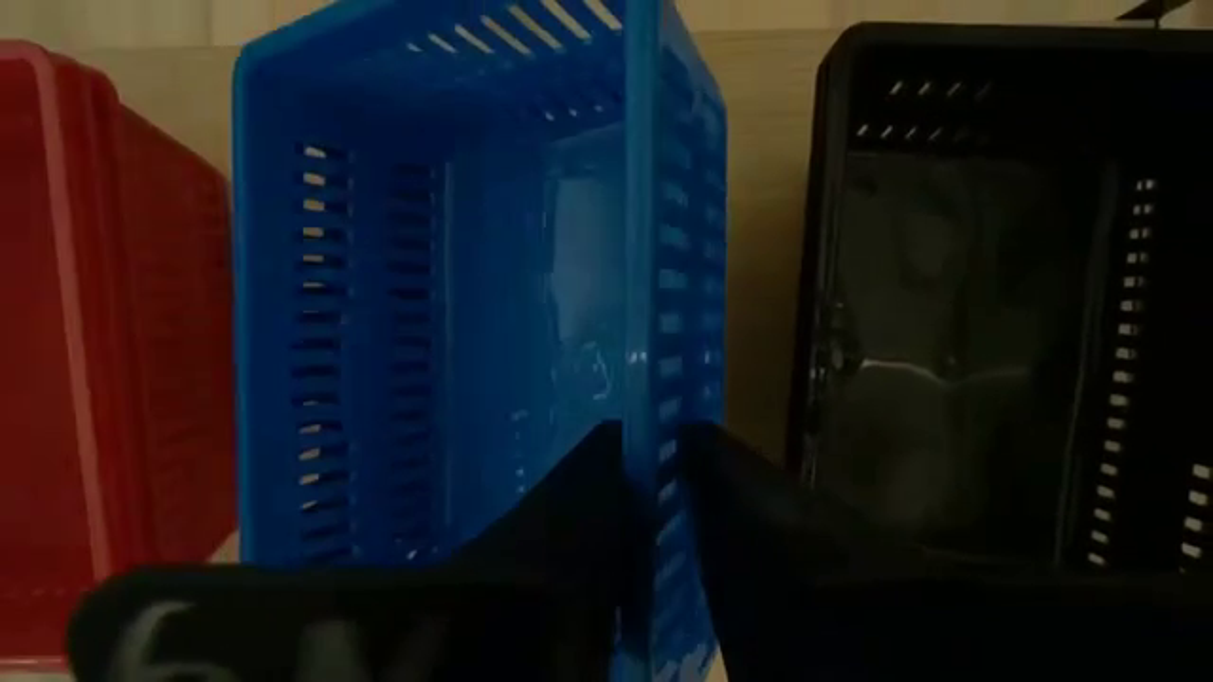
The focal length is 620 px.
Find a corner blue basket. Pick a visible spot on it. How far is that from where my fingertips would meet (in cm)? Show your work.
Where the fingertips would meet: at (667, 454), depth ≈ 11.0 cm
Corner blue basket: at (482, 139), depth ≈ 18.3 cm
Forward = object depth - fingertip depth = 18.3 - 11.0 = 7.3 cm
Right of the fingertips ≈ -4.8 cm
Down from the fingertips ≈ -8.1 cm
Distance = √(forward² + right² + down²) = √(7.3² + (-4.8)² + (-8.1)²) = 11.9 cm
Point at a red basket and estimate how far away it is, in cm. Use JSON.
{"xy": [116, 292], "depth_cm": 15.5}
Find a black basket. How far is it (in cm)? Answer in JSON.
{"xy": [1005, 332], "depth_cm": 19.1}
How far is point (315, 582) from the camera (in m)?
0.035
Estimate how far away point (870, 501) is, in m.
0.194
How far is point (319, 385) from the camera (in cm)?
17.0
